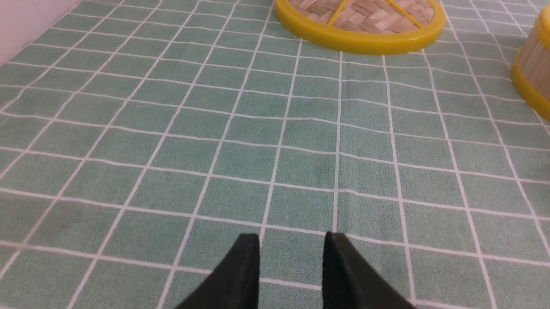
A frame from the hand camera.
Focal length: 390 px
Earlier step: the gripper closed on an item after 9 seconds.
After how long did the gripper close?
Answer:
After 9 seconds
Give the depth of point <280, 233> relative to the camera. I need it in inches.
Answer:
Its depth is about 10.3 inches.
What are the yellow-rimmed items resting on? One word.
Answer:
Cloth
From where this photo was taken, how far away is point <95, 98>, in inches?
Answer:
The camera is 14.0 inches from point <95, 98>.
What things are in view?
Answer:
A green checked cloth, two yellow-rimmed woven-looking items and the black gripper fingers are in view.
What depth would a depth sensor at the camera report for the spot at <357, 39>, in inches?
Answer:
It's 17.3 inches away.
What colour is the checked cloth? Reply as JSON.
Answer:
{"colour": "green"}
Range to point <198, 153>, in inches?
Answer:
12.3 inches or so.
